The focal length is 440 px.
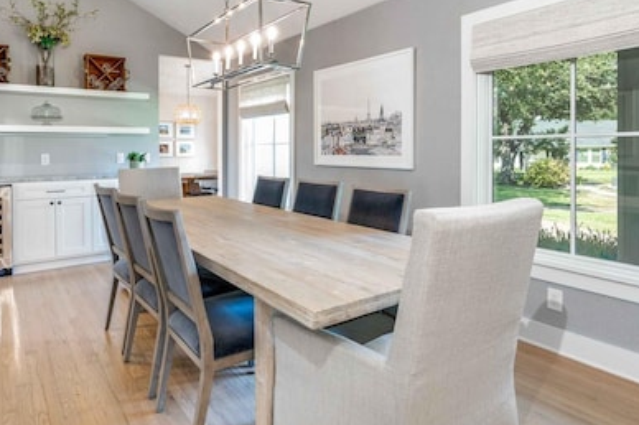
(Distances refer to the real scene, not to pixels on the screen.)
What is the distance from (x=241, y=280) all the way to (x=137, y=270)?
104 centimetres

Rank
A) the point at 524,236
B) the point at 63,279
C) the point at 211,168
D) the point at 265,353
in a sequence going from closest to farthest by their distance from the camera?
1. the point at 524,236
2. the point at 265,353
3. the point at 63,279
4. the point at 211,168

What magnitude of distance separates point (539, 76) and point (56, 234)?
4.30 meters

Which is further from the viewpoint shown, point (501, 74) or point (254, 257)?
point (501, 74)

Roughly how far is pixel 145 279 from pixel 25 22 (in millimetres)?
3648

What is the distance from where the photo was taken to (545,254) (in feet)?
9.33

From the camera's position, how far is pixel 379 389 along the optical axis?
1.27 m

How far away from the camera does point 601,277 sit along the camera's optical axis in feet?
8.40

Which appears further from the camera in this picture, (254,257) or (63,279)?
(63,279)

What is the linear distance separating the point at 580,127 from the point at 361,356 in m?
2.12

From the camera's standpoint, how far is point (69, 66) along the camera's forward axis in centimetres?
446

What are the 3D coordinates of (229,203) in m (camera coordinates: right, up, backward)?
(-0.73, 0.09, -3.46)

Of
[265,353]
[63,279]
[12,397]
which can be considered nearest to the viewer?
[265,353]

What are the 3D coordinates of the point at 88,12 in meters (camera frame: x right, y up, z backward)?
(-2.61, 2.25, -4.47)

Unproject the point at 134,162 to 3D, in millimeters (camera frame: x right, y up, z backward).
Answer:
(-2187, 602, -4934)

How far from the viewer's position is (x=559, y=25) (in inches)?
97.7

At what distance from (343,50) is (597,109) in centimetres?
214

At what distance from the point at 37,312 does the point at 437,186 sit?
10.0ft

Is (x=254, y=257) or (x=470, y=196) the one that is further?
(x=470, y=196)

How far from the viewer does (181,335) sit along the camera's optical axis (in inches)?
73.6

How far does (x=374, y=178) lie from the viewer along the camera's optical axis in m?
3.83

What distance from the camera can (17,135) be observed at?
426 cm

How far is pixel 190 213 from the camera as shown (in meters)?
2.93
